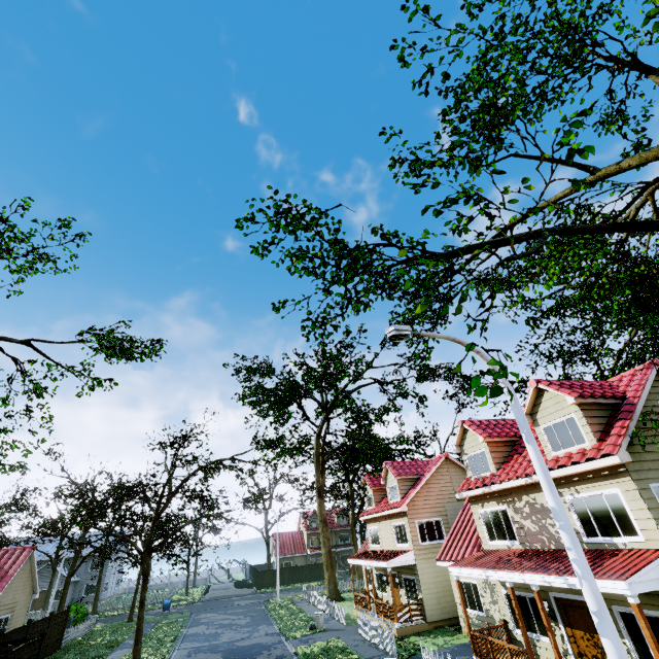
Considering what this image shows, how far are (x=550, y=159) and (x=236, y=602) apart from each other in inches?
1929

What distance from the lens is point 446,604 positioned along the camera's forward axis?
1983 cm

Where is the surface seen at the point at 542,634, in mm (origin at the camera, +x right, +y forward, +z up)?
(7925, 12281, -11379)

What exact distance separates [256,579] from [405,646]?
38597 millimetres

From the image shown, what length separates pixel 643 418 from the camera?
35.0 ft

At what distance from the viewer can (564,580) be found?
373 inches

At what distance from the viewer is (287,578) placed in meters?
48.1

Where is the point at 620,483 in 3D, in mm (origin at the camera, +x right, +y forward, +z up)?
(8883, 10062, -4701)

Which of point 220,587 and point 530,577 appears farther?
point 220,587

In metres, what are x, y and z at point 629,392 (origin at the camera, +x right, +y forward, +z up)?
(10.79, 11.84, -2.28)

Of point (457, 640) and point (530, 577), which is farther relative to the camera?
point (457, 640)

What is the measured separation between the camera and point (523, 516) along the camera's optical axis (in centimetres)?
1330

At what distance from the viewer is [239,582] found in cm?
5991

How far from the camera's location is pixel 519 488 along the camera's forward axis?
44.5 ft

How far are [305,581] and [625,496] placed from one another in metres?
51.6

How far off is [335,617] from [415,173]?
29868 millimetres

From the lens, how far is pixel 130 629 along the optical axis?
28578 mm

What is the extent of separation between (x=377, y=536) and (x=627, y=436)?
21.5 meters

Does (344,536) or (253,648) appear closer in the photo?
(253,648)

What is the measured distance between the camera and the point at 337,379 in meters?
31.0

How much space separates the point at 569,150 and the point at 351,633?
87.5 ft

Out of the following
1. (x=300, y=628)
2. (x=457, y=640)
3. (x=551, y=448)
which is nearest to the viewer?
(x=551, y=448)

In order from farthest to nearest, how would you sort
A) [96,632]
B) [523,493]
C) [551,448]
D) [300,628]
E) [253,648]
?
1. [96,632]
2. [300,628]
3. [253,648]
4. [523,493]
5. [551,448]
